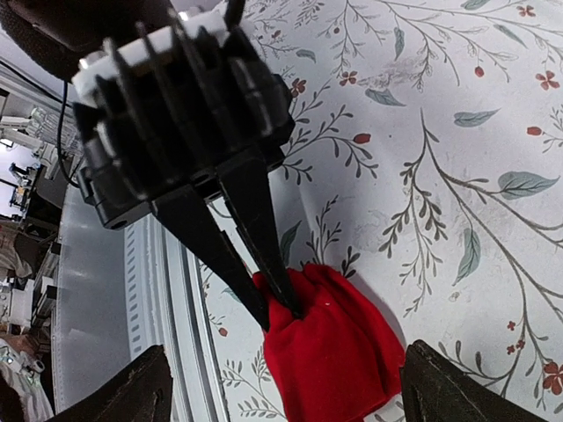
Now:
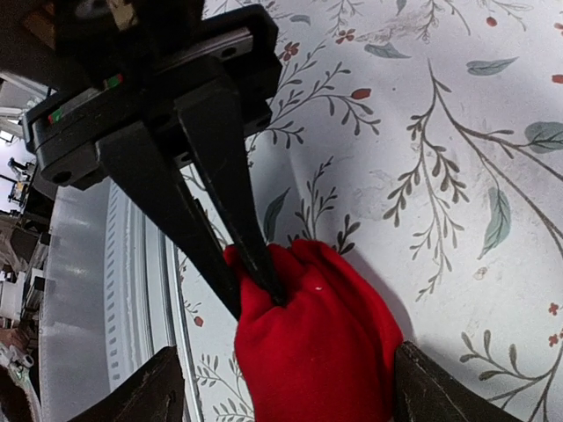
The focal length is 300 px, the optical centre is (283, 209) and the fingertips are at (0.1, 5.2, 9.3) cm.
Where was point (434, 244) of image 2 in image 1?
[418, 273]
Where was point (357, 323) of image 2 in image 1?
[358, 333]
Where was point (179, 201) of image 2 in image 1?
[222, 245]
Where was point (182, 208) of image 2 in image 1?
[225, 251]
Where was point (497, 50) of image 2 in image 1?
[481, 101]
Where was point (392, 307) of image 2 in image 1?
[388, 320]
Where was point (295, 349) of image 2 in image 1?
[311, 353]
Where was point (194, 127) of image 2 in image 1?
[233, 189]
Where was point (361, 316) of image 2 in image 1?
[361, 328]
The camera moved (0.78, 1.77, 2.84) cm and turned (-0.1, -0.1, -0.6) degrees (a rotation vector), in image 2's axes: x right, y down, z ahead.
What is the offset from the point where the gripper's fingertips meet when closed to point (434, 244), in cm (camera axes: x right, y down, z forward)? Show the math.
Same point in image 1: (418, 273)
Lens distortion: too large to triangulate
Depth ~ 10.1 cm
Right of the camera ~ 5.6 cm
Down from the camera ~ 1.3 cm
From the fingertips = (right, down, depth) - fingertips = (5.6, 1.3, 10.1) - (0.1, 5.2, 9.3) = (5.5, -3.9, 0.8) cm
If I closed now, would that point be between the fingertips? no
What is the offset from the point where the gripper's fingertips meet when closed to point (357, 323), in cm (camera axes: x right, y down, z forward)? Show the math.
Same point in image 1: (358, 333)
Lens distortion: too large to triangulate
Depth ~ 9.4 cm
Right of the camera ~ 2.5 cm
Down from the camera ~ 3.8 cm
From the fingertips = (right, down, depth) - fingertips = (2.5, 3.8, 9.4) - (0.1, 5.2, 9.3) = (2.4, -1.4, 0.1) cm
If I closed now, would that point be between the fingertips? maybe
